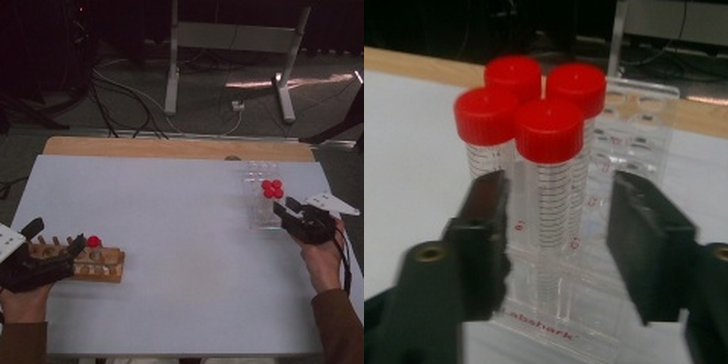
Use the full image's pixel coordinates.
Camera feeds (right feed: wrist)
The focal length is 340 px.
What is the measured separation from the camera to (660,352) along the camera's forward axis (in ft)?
0.567

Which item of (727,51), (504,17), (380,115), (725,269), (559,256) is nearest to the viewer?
(725,269)

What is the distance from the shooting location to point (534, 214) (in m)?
0.100

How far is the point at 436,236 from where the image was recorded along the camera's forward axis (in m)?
0.223

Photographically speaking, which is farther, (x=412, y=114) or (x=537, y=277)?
(x=412, y=114)

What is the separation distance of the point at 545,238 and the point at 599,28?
210.0 centimetres

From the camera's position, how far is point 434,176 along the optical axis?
0.268 meters

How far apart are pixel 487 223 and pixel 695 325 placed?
4.8cm

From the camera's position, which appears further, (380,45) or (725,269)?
(380,45)

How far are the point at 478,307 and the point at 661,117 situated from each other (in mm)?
169

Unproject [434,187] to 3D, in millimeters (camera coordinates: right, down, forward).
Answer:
(-87, 4, 258)

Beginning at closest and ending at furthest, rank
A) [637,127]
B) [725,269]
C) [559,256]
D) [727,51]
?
1. [725,269]
2. [559,256]
3. [637,127]
4. [727,51]

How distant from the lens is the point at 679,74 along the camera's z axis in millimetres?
1756

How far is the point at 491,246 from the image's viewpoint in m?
0.074

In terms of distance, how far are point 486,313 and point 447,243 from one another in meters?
0.021

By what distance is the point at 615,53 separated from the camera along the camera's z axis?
5.153 feet

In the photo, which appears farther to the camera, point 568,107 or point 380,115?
point 380,115

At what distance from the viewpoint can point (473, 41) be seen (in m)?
1.503

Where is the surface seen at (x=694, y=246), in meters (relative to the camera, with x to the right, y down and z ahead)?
(0.032, 0.014, 0.074)

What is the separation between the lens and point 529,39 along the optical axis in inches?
78.67

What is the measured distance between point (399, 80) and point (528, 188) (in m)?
0.363

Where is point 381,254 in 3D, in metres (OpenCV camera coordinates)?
(-0.107, 0.047, 0.213)

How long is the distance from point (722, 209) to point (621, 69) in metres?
1.661
